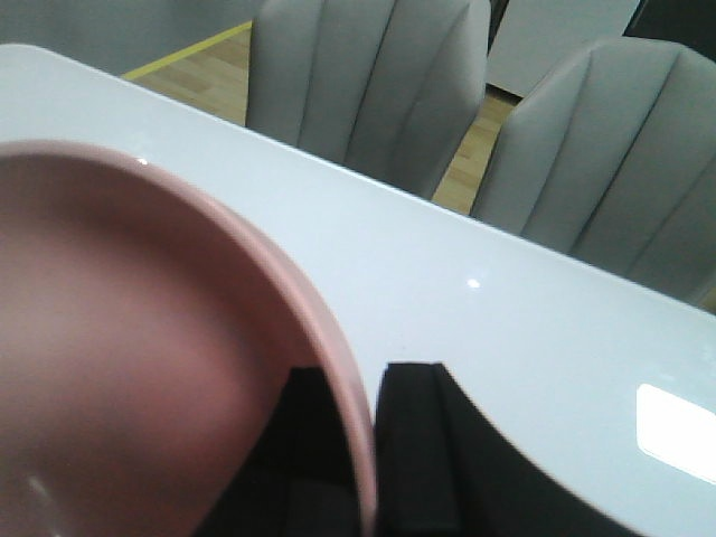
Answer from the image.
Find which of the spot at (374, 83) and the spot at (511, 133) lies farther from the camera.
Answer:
The spot at (374, 83), by depth.
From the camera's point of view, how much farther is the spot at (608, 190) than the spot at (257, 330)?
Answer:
93.3 centimeters more distance.
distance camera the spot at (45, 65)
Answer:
It's 77.2 centimeters away.
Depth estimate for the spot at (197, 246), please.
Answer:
It's roughly 15.0 centimeters from the lens.
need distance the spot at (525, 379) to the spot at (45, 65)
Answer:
They're about 74.7 centimeters apart.
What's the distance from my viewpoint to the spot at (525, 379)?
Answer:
Roughly 53.4 centimeters.
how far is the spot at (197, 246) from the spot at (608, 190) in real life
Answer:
Somewhere around 109.2 centimeters.
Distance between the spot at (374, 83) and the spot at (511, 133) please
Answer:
~33.3 centimeters
